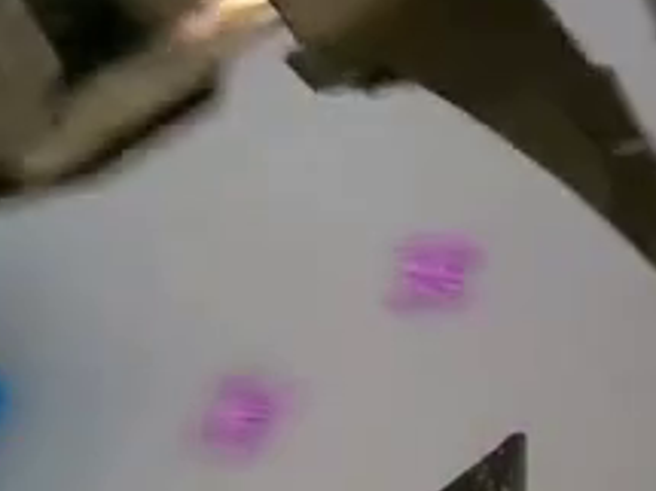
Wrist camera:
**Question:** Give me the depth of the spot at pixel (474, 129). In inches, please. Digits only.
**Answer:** 13.3

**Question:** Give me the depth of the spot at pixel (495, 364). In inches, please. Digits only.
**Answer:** 11.5

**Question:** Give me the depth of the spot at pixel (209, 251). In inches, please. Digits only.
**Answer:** 14.2

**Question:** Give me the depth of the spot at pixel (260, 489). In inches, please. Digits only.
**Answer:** 12.0

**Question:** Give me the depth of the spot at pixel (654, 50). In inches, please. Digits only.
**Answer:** 12.7

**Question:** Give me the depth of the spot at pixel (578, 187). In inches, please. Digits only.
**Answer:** 5.1

